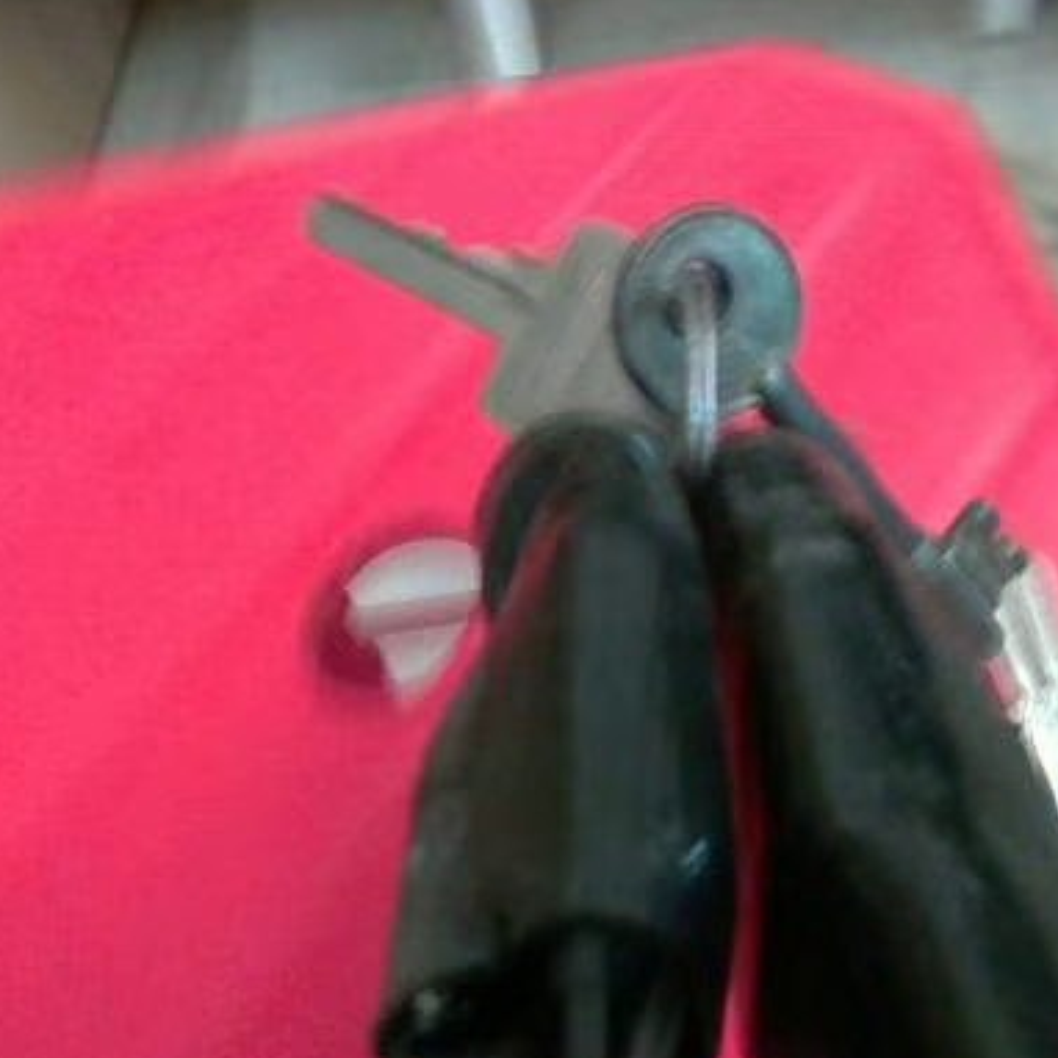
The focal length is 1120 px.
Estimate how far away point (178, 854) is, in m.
0.17
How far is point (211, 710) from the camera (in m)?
0.18
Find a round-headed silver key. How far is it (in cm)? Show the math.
Position in the image: (710, 236)
Endpoints: (616, 312), (799, 312)
Apparent size = 799 - 616 = 183 px
Real size ≈ 1.8 cm
Distance from the camera = focal length × real size / apparent size = 1120 × 1.8 / 183 = 11.0 cm
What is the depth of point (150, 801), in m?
0.18
